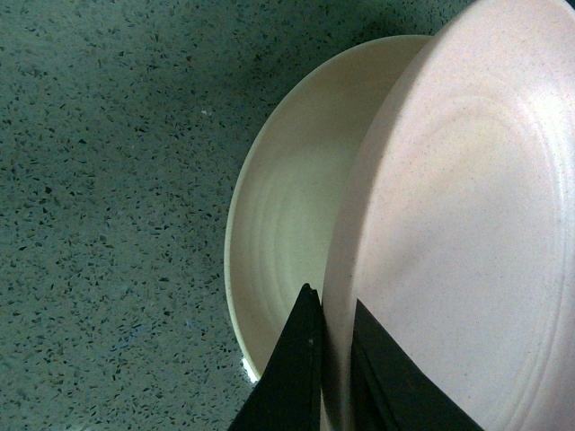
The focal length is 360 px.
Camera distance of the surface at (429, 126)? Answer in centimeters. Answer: Roughly 11.9 cm.
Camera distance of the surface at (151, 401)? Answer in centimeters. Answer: Roughly 17.2 cm.
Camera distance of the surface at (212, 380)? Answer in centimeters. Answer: Roughly 18.1 cm.
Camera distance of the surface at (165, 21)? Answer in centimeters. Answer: Roughly 17.0 cm.
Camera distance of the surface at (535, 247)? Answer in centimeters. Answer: Roughly 16.4 cm.
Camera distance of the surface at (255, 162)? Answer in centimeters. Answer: Roughly 15.7 cm.
